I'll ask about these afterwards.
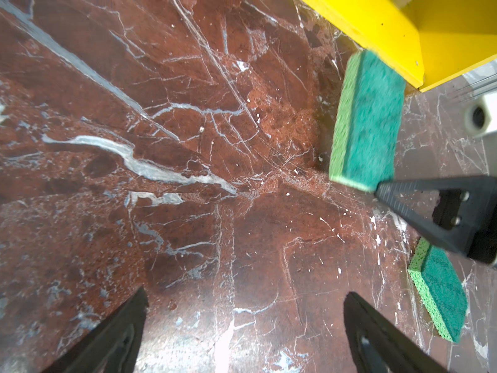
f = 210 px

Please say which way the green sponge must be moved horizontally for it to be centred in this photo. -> Left
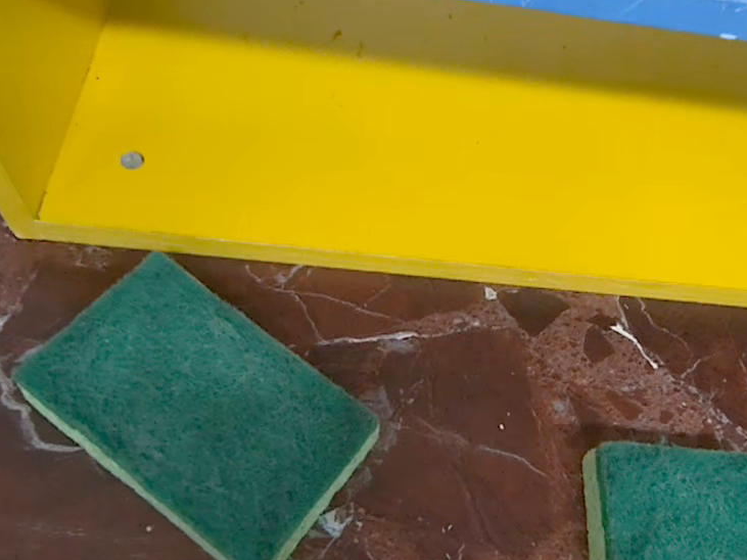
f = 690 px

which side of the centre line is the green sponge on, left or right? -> Left
